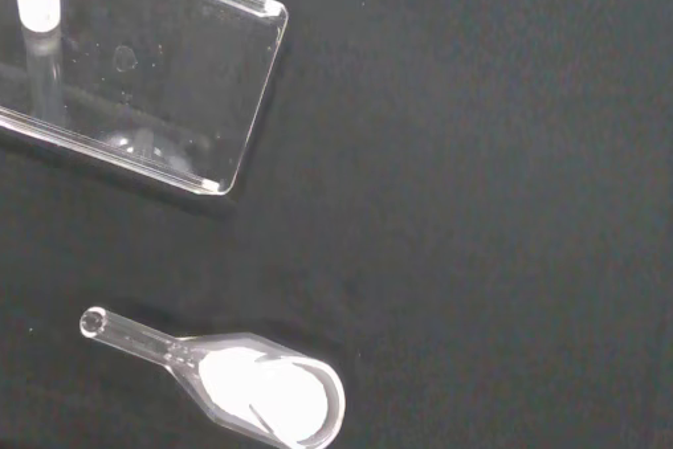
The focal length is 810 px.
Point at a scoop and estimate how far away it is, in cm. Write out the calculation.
Location: (255, 396)
Opposite edges: (81, 317), (342, 422)
Apparent size = √((342 - 81)² + (422 - 317)²) = 281 px
Physical size ≈ 11.1 cm
Depth = focal length × physical size / apparent size = 810 × 11.1 / 281 = 32.0 cm
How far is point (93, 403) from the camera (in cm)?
31.0
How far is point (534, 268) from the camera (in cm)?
37.2
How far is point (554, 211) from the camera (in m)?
0.383
